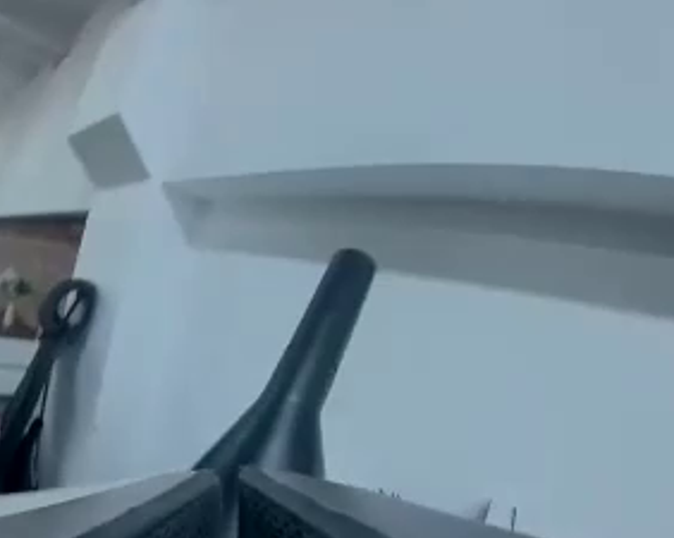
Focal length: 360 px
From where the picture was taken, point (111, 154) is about 89.3 cm away.
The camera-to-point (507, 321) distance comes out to 60.7 cm.
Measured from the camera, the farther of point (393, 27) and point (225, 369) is point (225, 369).
